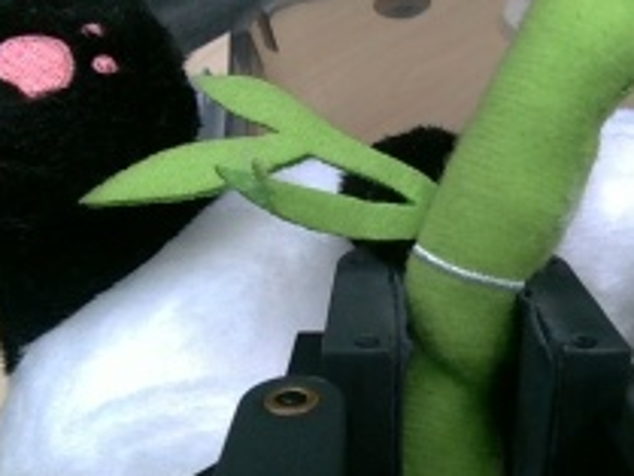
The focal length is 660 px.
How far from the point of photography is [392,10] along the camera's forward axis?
0.356m

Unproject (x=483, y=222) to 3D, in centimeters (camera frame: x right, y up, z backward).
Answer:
(2.2, 0.2, -8.4)

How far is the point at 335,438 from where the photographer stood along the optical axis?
63mm

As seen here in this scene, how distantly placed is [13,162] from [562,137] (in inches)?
2.99

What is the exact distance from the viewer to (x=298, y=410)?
68mm

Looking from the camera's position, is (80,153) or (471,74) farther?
(471,74)

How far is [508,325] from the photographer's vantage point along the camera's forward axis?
8.8cm

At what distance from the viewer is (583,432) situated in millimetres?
72

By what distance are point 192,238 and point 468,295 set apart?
0.187ft

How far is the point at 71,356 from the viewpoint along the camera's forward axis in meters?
0.106

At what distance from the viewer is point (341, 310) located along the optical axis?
0.085 m

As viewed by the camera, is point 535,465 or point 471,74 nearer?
point 535,465

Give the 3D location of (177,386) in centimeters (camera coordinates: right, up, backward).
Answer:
(-2.0, -2.2, -10.0)

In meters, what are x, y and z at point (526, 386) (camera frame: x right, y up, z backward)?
(0.027, -0.019, -0.081)

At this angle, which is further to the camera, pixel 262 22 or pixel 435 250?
pixel 262 22

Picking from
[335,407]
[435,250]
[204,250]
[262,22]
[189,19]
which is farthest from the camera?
[189,19]

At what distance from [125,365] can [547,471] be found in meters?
0.063

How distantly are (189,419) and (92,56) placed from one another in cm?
5.7

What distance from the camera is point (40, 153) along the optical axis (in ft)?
0.329

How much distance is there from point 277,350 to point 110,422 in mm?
26

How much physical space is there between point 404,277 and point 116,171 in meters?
0.047

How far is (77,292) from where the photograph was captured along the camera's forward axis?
0.117 m

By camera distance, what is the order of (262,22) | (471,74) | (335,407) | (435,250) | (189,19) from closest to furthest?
(335,407), (435,250), (262,22), (471,74), (189,19)
